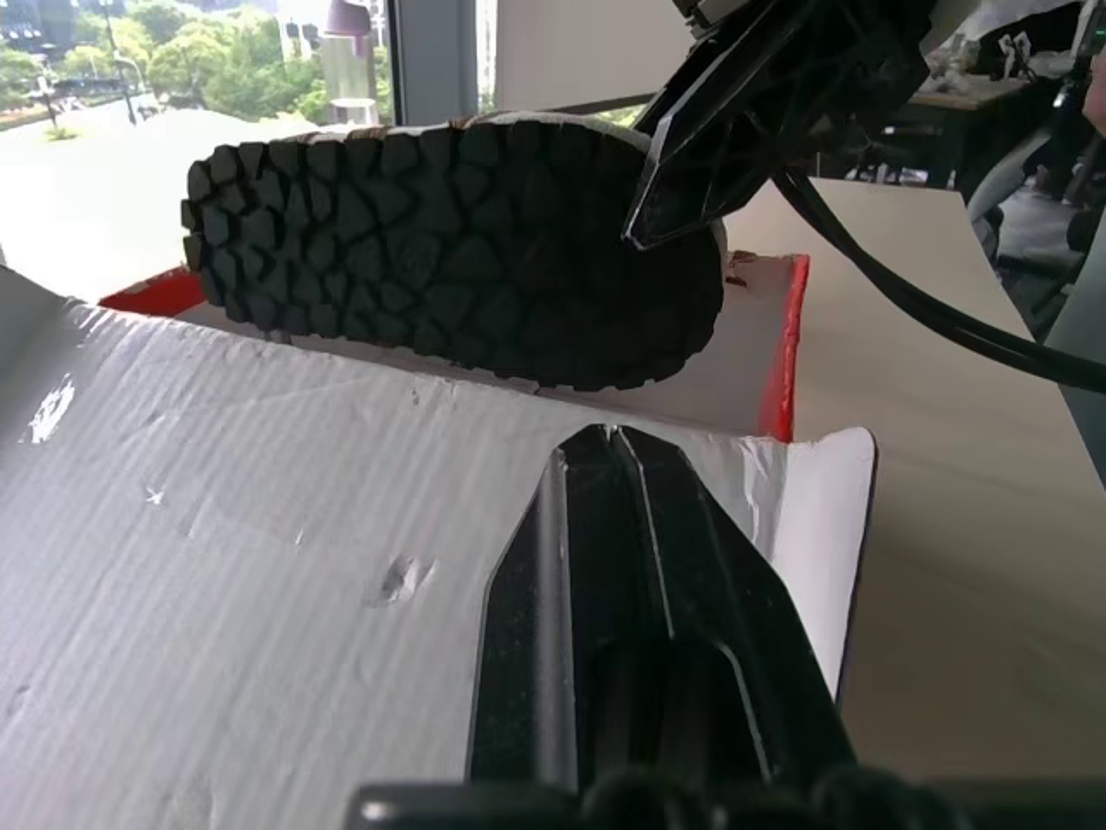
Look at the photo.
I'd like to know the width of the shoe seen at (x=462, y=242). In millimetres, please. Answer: To fit around the shoe seen at (x=462, y=242), the fingers should spread 62 mm.
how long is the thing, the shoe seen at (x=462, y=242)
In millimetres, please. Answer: End to end, the shoe seen at (x=462, y=242) spans about 157 mm.
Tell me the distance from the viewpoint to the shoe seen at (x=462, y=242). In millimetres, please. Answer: Along the camera's viewing axis, the shoe seen at (x=462, y=242) is 177 mm out.
